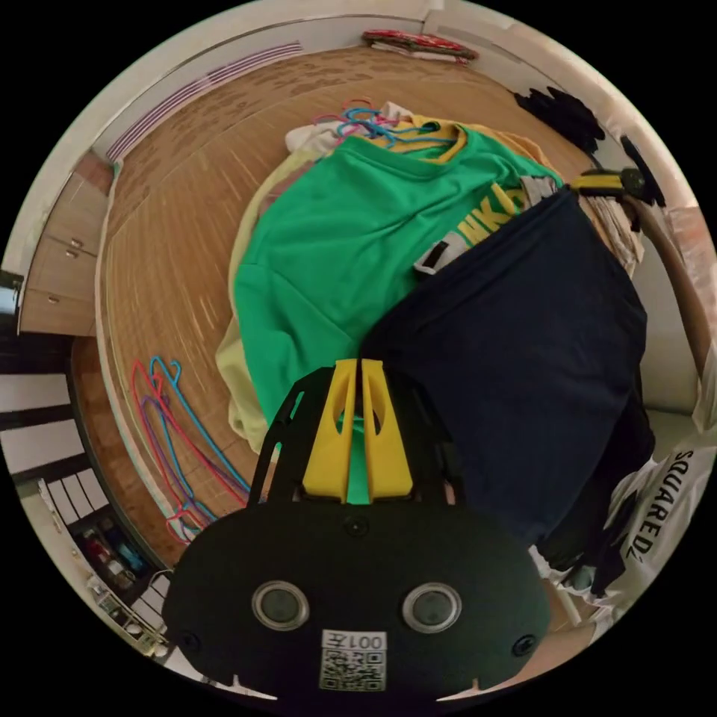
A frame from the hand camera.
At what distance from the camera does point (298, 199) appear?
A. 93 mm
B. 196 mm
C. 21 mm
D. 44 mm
B.
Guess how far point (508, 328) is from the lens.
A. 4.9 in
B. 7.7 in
B.
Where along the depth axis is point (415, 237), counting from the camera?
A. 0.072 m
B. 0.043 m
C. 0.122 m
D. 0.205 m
D.
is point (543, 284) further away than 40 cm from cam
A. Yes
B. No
B.
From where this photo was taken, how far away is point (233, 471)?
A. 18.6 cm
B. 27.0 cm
B.
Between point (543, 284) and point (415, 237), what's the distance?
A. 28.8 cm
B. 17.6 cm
B.
